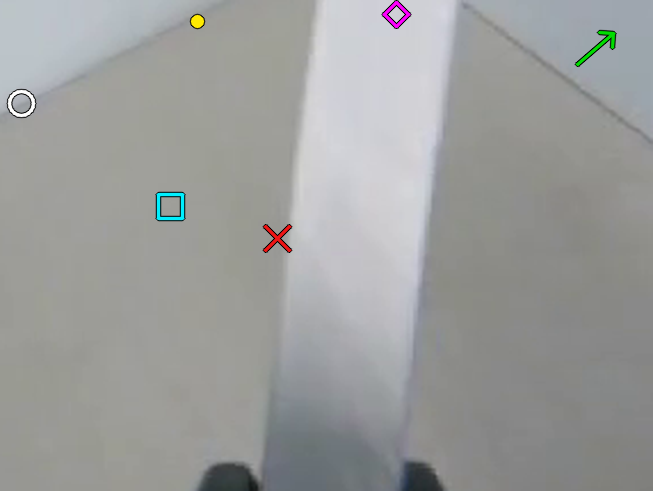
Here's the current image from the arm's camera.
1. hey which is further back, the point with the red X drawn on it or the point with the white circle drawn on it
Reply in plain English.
Farther: the point with the white circle drawn on it
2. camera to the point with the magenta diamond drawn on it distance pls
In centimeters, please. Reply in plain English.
9.2 cm, roughly.
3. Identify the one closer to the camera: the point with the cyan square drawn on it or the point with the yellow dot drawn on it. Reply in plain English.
The nearer one is the point with the cyan square drawn on it.
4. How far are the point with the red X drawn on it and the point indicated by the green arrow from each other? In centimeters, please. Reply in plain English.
Roughly 28.4 cm.
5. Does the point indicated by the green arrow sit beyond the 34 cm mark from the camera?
Yes
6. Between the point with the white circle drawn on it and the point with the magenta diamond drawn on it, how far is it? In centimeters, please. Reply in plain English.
I'd say 95.3 cm.
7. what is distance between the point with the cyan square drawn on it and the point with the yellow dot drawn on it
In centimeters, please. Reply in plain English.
My estimate is 24.2 cm.
